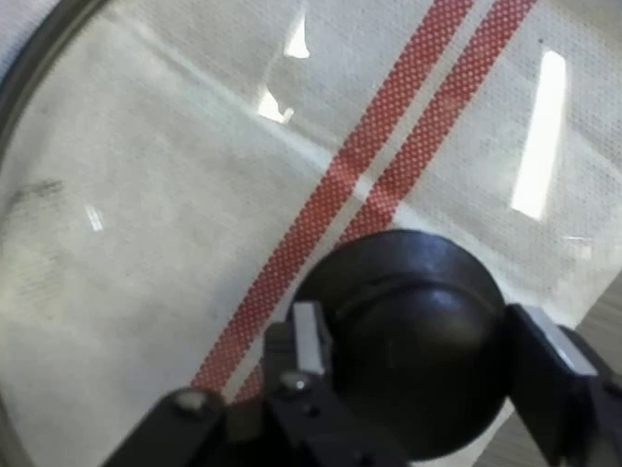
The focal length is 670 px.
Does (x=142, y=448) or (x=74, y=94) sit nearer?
(x=142, y=448)

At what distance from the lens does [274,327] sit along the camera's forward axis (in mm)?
154

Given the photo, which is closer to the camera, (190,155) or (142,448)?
(142,448)

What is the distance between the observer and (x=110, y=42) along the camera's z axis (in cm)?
19.1

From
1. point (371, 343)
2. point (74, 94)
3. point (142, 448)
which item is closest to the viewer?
point (142, 448)

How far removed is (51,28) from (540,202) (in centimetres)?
15.0

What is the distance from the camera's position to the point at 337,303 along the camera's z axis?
0.161m

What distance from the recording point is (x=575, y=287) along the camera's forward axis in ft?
0.700

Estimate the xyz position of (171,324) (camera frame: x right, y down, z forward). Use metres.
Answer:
(-0.043, 0.028, 0.205)

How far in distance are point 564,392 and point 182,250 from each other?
0.115 m

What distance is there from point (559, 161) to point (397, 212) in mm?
50

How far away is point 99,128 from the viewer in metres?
0.194

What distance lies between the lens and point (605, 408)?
119 millimetres

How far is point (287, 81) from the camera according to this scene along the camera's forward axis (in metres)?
0.196

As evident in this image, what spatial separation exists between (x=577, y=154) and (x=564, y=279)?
3.8cm

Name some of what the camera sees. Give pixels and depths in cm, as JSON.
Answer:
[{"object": "dark round knob", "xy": [422, 392], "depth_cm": 15.5}, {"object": "lid", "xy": [140, 208], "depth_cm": 19.9}]

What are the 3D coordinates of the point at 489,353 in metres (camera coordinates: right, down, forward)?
(0.041, 0.028, 0.156)

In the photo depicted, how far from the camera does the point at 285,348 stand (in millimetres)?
143
